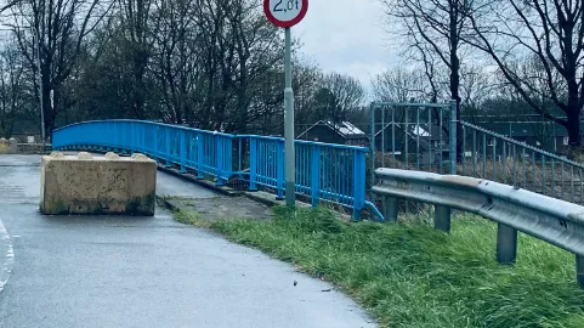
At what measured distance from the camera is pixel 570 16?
4116 cm

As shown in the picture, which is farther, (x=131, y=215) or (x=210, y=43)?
(x=210, y=43)

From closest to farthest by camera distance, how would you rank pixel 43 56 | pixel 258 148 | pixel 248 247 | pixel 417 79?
1. pixel 248 247
2. pixel 258 148
3. pixel 417 79
4. pixel 43 56

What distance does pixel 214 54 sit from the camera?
41.6 metres

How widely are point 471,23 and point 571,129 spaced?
17.9ft

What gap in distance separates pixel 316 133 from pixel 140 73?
6.91 m

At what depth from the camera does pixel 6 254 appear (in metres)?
11.8

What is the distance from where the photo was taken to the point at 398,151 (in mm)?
16339

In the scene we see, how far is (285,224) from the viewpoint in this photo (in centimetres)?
1448

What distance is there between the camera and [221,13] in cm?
4107

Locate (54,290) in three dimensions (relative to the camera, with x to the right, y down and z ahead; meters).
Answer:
(-1.94, 1.04, 9.51)

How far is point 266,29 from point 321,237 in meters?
27.8

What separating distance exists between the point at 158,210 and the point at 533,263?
8397 millimetres

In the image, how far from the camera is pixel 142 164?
16284mm

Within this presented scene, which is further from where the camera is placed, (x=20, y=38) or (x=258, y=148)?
(x=20, y=38)

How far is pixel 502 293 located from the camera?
8031mm

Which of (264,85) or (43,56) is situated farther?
(43,56)

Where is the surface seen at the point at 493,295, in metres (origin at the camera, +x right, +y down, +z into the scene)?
(1.33, 0.88, 8.01)

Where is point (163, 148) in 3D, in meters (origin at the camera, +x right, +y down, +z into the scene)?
(-2.91, -0.34, 26.58)

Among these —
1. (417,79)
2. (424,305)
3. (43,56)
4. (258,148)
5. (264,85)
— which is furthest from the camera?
(43,56)

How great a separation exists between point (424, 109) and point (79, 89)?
32.0 metres

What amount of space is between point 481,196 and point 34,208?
29.2 feet

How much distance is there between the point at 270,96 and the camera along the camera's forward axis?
4020 centimetres
